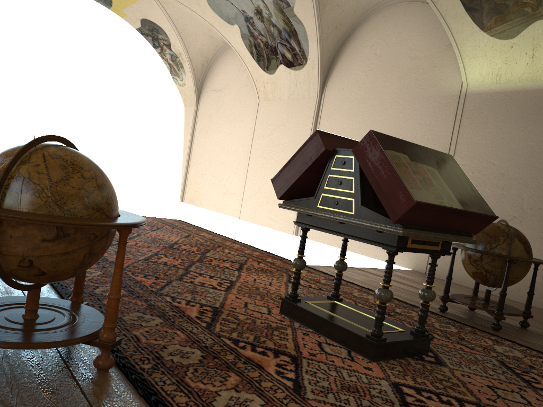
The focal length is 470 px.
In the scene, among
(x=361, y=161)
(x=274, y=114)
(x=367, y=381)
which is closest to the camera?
(x=367, y=381)

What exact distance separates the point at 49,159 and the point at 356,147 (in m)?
2.46

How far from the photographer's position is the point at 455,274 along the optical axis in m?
9.88

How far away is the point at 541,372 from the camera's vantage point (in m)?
4.54

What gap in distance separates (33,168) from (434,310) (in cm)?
573

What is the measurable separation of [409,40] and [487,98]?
2871 mm

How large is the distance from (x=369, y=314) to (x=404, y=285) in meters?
3.72

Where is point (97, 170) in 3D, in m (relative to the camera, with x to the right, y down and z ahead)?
(-1.11, -0.27, 3.00)

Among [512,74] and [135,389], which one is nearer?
[135,389]

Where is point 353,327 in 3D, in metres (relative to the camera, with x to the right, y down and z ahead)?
(0.75, 1.05, 4.33)

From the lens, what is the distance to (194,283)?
18.7ft

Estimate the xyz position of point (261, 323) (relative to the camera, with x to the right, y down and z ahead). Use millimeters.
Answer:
(-95, 1074, 4562)

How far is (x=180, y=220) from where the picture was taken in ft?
41.2

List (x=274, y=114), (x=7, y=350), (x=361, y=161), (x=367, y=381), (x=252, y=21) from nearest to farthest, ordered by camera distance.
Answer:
(x=7, y=350) < (x=367, y=381) < (x=361, y=161) < (x=252, y=21) < (x=274, y=114)

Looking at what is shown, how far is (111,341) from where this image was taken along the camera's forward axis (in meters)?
2.99

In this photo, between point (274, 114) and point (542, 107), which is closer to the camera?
point (542, 107)

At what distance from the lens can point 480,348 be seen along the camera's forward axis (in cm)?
501

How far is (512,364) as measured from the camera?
182 inches

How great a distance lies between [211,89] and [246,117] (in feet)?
10.5

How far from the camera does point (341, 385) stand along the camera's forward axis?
3395mm

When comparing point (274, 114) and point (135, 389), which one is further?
point (274, 114)

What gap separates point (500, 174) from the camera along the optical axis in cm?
934

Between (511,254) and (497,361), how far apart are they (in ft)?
6.47
